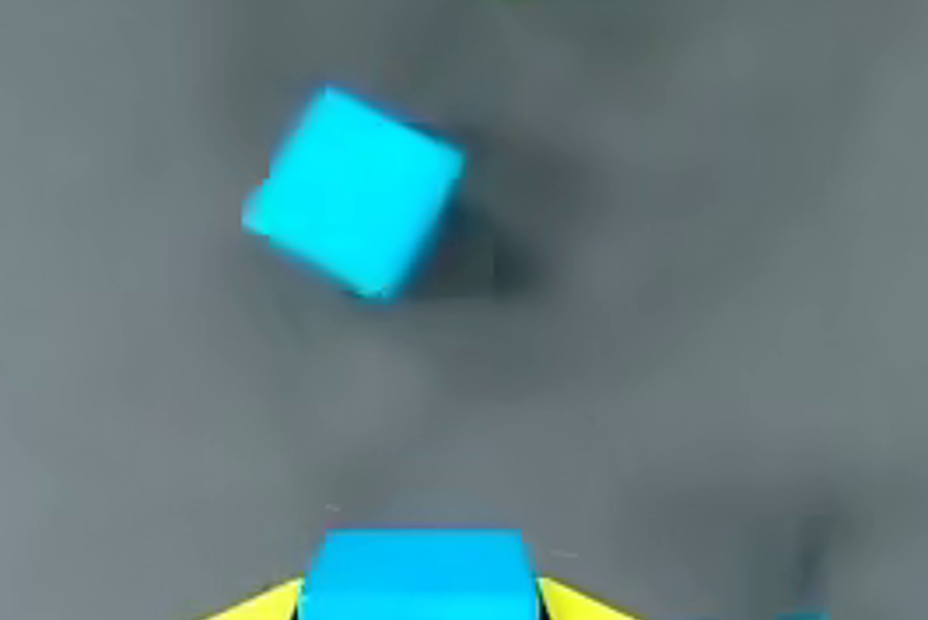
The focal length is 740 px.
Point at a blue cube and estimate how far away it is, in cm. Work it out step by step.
Location: (348, 204)
Edges: (281, 147), (432, 235)
Apparent size = sqrt((432 - 281)**2 + (235 - 147)**2) = 175 px
Physical size ~ 3.3 cm
Distance = focal length * physical size / apparent size = 740 * 3.3 / 175 = 14.0 cm
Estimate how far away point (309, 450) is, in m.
0.164
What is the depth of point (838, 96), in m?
0.164
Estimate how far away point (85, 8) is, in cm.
16.7
